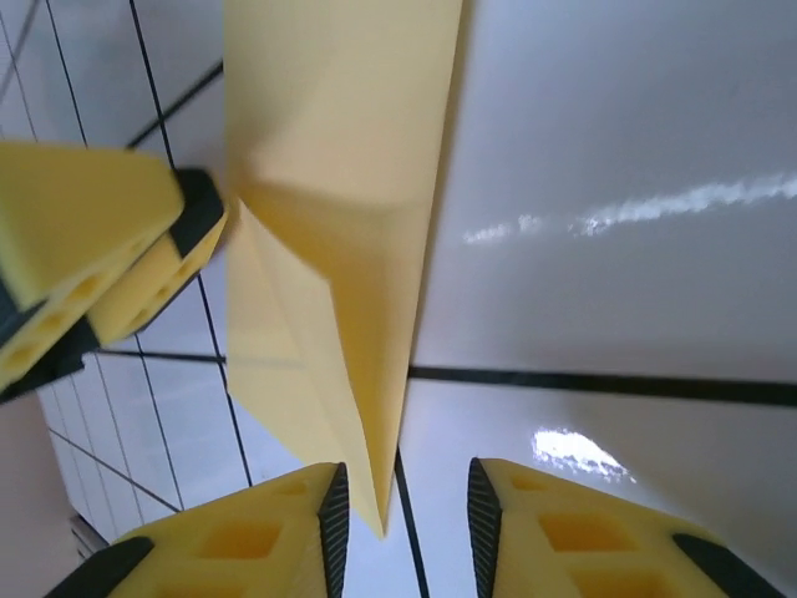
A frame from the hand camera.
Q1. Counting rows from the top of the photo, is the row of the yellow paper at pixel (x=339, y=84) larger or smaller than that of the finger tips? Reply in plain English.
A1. The row number is smaller for the yellow paper at pixel (x=339, y=84).

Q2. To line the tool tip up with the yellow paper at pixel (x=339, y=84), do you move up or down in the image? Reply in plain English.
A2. In the wrist camera image, pointing straight at the yellow paper requires the gripper to move up.

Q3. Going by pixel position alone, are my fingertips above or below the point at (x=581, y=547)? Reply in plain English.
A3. In the photo, the fingertips are above the point at (x=581, y=547).

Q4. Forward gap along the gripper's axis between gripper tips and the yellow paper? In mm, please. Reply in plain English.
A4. Measured along the approach axis, the fingertips are short of the yellow paper by 67 millimeters.

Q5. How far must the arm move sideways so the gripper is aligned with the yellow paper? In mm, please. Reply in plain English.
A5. With respect to the gripper tips, the lateral displacement of the yellow paper is 17 millimeters to the left.

